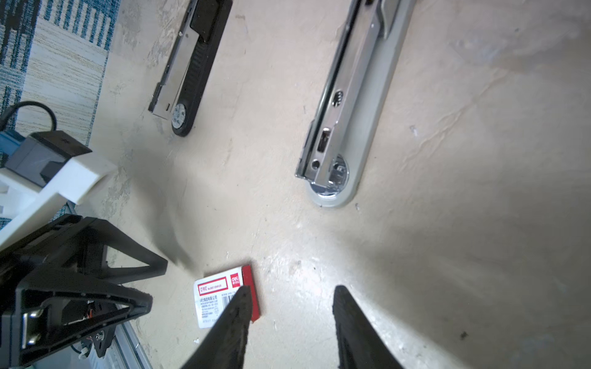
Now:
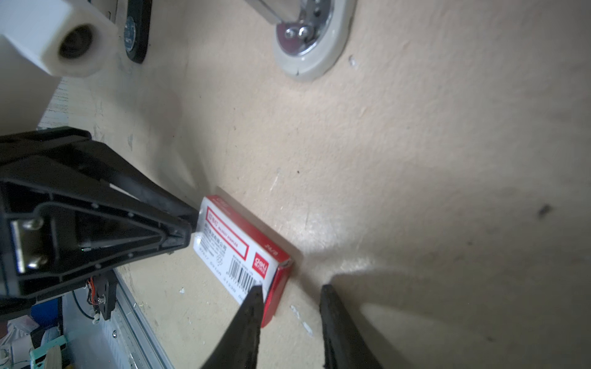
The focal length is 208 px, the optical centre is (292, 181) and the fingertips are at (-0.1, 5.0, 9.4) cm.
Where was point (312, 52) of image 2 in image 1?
[332, 198]
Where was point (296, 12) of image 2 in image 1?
[327, 175]
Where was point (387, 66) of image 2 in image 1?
[380, 220]
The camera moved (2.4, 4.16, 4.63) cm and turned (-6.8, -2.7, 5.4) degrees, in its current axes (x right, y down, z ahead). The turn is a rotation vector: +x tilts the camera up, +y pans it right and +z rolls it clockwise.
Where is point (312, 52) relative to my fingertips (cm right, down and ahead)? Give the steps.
In image 1: (332, 198)
Lens distortion: small, but non-square pixels can throw off triangulation
Estimated depth ~ 8.7 cm
Right of the camera ~ 0.8 cm
Down from the camera ~ -5.1 cm
Offset = (right, down, depth) - fingertips = (0.8, -5.1, 8.7) - (-0.1, 5.0, 9.4) = (0.9, -10.1, -0.7) cm
Between the fingers? no
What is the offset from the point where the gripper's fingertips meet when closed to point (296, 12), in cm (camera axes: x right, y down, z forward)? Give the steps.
In image 1: (327, 175)
Lens distortion: small
Without the rotation = (327, 175) rotated by (6.8, 2.7, -5.4) degrees = (336, 146)
Parallax in y = 146 - 12 = 134 px
Pixels from centre = 146 - 181 = -35 px
Depth = (focal length * move down - pixels from centre * move ahead) / parallax = (208 * 4.16 - (-35) * 4.63) / 134 = (865.28 - (-162.05)) / 134 = 1027.33 / 134 = 7.7 cm
Right of the camera ~ 0.2 cm
Down from the camera ~ -5.9 cm
Offset = (right, down, depth) - fingertips = (0.2, -5.9, 7.7) - (-0.1, 5.0, 9.4) = (0.3, -10.9, -1.7) cm
Between the fingers? no
